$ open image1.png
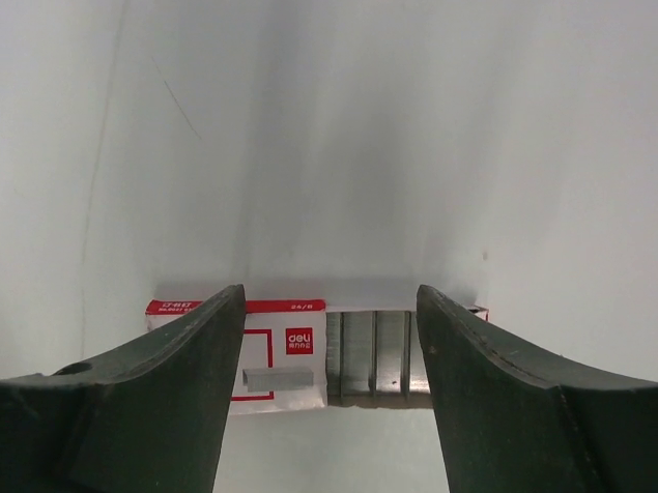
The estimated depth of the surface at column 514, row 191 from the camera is 15.5cm.
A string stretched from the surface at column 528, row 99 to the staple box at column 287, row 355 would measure 13.5cm.
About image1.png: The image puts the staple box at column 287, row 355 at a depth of 15.8cm.
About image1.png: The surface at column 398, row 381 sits 16.0cm from the camera.
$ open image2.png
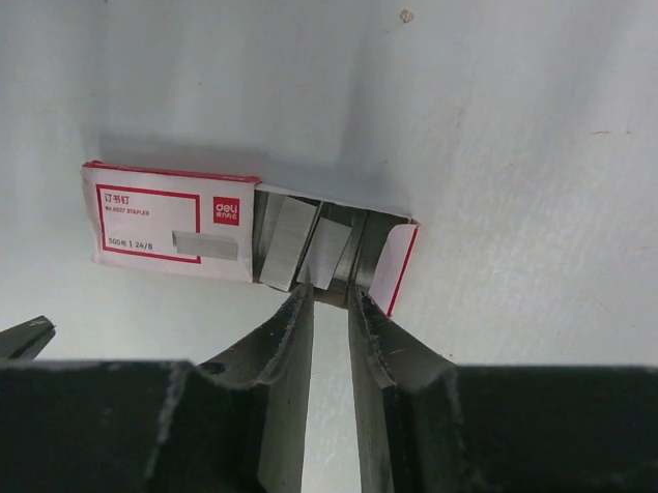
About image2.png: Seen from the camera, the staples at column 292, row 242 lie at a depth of 15.1cm.
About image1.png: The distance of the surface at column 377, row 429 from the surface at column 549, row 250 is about 9.9cm.
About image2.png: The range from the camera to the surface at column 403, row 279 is 15.4cm.
